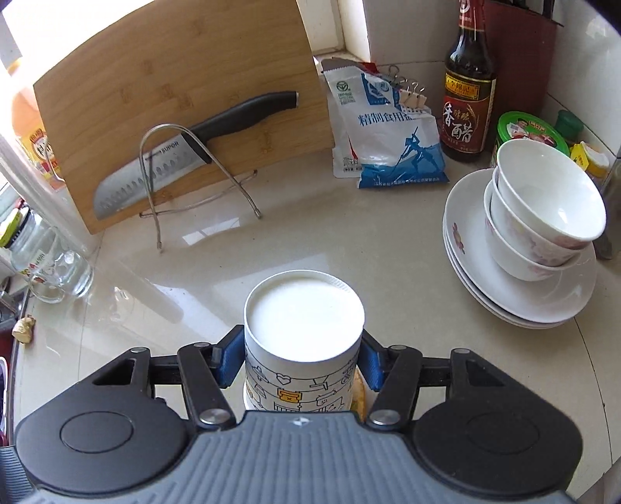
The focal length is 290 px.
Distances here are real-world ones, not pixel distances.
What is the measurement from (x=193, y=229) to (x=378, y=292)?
25.1 cm

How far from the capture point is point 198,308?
11.80 inches

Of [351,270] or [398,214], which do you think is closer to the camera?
[351,270]

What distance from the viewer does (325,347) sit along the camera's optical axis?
0.104 metres

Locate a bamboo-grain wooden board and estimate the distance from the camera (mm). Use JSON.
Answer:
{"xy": [176, 77], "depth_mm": 246}

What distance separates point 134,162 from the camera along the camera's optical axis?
283 millimetres

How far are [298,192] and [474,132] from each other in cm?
24.4

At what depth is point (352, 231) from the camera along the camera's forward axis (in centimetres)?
31.1

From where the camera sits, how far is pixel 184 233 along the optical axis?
0.367m

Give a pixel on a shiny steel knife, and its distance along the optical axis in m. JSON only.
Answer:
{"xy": [155, 170], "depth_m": 0.295}

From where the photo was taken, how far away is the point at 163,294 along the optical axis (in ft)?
1.050

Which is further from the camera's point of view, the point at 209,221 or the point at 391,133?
the point at 209,221

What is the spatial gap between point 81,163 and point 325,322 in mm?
369

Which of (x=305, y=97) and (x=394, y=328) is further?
(x=305, y=97)

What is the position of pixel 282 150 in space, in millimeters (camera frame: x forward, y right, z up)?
(310, -21, 131)

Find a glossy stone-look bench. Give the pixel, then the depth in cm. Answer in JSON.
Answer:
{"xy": [348, 248], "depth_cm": 30.1}

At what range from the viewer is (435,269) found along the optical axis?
10.48 inches

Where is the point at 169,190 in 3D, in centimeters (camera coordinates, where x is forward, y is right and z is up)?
(31.7, -16.0, 9.2)

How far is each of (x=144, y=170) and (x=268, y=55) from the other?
186 millimetres

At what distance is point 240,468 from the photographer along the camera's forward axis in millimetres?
41
